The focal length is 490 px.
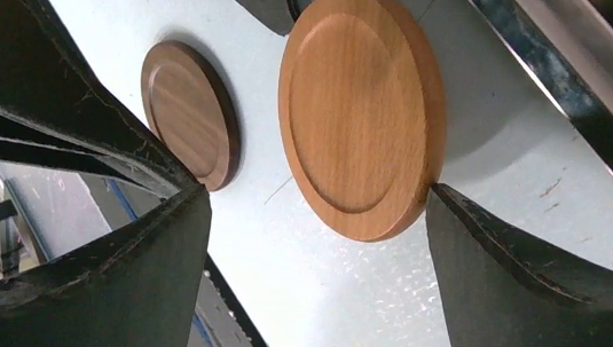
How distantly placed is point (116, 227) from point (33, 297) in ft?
1.305

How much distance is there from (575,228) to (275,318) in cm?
20.1

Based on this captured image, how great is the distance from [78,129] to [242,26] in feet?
0.421

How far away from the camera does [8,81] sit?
90mm

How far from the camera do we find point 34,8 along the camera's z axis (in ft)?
0.295

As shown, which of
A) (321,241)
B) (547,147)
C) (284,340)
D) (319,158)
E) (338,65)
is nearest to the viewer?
(547,147)

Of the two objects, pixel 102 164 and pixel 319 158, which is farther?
pixel 319 158

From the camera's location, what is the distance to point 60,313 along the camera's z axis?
0.216ft

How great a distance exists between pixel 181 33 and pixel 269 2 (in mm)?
96

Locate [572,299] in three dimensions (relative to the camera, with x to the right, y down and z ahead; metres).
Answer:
(0.036, 0.017, 0.066)

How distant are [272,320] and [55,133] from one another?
228 millimetres

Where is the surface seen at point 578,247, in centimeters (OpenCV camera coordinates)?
(8.3, 2.3, 15.1)

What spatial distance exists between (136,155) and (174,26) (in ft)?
0.513

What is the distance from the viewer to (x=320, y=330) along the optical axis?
27.6 cm

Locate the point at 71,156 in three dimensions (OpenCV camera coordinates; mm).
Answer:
(-70, -5, 148)

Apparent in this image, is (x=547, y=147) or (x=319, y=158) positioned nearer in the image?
(x=547, y=147)

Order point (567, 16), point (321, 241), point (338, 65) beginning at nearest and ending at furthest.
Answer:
point (567, 16) < point (338, 65) < point (321, 241)

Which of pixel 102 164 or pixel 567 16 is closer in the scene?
pixel 567 16

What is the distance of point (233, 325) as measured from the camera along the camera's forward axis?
35.0 cm

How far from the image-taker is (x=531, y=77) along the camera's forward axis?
0.140 metres

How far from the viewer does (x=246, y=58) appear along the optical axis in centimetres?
23.1

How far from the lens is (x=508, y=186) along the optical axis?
0.159 m

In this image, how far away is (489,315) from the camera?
0.315ft
